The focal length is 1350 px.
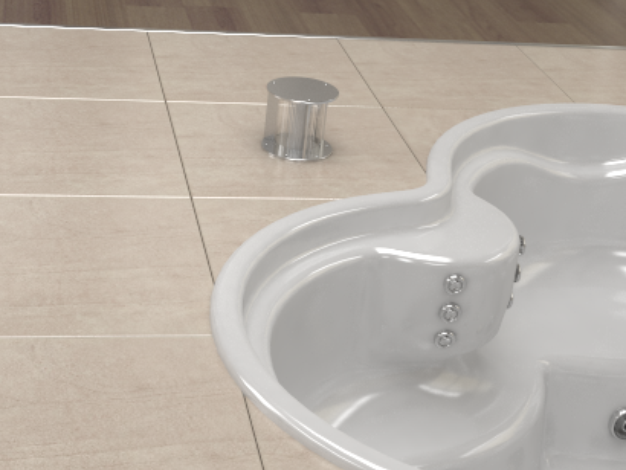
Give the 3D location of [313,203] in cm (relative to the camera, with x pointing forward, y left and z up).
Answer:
(259, 0, 6)

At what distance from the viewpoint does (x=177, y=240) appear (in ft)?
7.84

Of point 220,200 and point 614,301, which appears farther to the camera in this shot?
point 614,301

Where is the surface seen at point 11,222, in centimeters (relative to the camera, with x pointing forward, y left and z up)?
(238, 53, 2)

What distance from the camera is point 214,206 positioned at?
8.29 feet

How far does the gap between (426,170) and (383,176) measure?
3.8 inches

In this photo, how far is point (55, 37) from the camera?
3302mm

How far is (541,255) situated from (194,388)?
1.46 meters

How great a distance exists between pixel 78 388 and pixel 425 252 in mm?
842

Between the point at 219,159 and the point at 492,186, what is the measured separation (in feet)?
2.18

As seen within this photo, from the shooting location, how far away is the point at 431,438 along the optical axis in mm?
2635

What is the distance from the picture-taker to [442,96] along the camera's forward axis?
3.21m

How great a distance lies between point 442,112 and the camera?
311cm

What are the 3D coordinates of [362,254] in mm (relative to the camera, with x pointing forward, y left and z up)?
(2541, -92, -34)

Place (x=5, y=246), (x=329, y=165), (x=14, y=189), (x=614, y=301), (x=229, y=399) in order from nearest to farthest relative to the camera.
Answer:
1. (x=229, y=399)
2. (x=5, y=246)
3. (x=14, y=189)
4. (x=329, y=165)
5. (x=614, y=301)

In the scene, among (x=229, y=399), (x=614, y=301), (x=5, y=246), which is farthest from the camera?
(x=614, y=301)

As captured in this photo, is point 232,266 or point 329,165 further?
point 329,165

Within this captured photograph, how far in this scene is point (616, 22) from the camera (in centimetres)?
395

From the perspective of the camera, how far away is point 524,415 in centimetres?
275

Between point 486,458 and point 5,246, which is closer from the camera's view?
point 5,246

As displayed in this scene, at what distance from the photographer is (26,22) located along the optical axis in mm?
3387

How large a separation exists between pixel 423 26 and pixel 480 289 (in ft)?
4.29

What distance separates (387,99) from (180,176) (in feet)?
2.29
